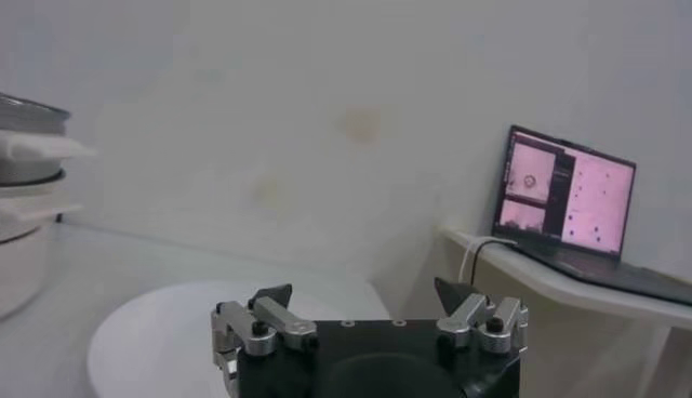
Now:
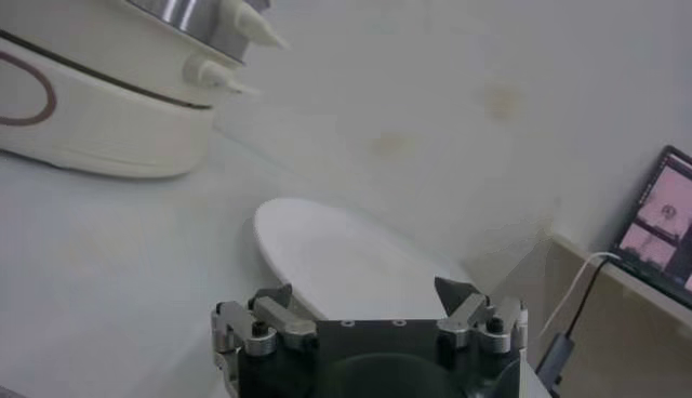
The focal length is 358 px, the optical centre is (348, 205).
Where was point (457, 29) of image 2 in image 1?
[299, 72]
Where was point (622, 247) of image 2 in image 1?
[502, 223]
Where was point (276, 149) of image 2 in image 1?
[158, 228]
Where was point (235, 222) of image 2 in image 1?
[89, 338]
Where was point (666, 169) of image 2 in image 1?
[517, 145]
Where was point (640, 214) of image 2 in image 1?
[508, 190]
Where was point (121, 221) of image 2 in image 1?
out of view
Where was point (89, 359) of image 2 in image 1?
out of view
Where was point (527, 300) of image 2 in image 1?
hidden
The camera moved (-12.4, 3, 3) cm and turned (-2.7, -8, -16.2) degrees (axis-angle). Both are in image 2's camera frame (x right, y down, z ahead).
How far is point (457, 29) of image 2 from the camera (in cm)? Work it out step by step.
Match in image 1: (299, 72)
Lens distortion: small
With the camera's turn undone = (299, 72) rotated by (2.7, 8, 16.2) degrees = (390, 51)
Disparity in x = 390 − 457 = -67 px
Pixels from centre = 390 − 348 = 42 px
Depth = (focal length × move right − pixels from centre × move ahead) ÷ disparity = (358 × (-12.4) − 42 × 3) ÷ (-67) = (-4439.2 − 126) ÷ (-67) = -4565.2 ÷ (-67) = 68.1 cm
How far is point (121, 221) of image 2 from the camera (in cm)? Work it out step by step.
Match in image 1: out of view, so can't triangulate
Depth by eye ≈ 28.4 cm
